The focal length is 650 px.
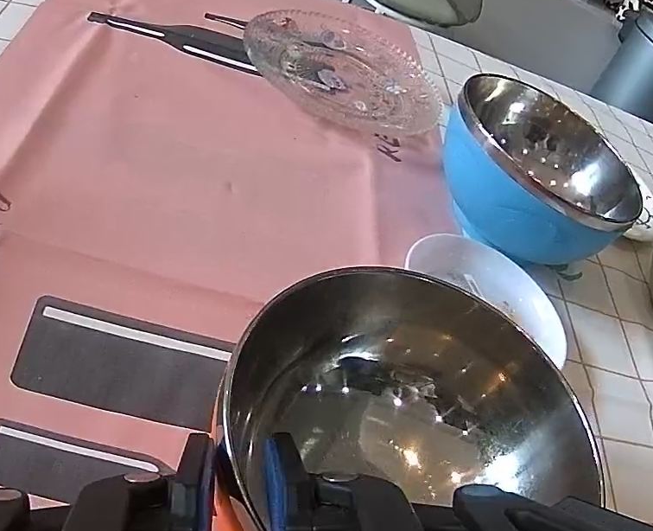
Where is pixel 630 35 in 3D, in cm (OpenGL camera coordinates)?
(78.5, 58.3, -145.1)

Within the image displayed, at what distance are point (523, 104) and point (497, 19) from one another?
128.8cm

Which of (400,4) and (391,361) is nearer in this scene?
(391,361)

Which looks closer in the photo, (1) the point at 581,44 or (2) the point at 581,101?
(2) the point at 581,101

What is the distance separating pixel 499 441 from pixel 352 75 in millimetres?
346

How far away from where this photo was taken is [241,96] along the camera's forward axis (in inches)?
16.31

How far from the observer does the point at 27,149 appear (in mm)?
313

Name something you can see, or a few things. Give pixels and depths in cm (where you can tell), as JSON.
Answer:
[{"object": "grey bin", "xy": [652, 64], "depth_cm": 139.4}, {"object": "clear glass plate", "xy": [340, 68]}]

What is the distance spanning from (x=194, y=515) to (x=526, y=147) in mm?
348

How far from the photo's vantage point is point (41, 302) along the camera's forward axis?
0.256m

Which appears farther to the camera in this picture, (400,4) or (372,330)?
(400,4)

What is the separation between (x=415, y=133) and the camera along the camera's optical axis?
46.7cm

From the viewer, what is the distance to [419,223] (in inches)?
15.48

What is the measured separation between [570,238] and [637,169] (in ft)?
1.109

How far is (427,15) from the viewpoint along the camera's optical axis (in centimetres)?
130.2

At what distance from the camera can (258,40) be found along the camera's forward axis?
1.557 feet

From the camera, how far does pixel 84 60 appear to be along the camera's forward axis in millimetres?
382

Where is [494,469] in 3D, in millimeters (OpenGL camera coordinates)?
(60, -70, -214)
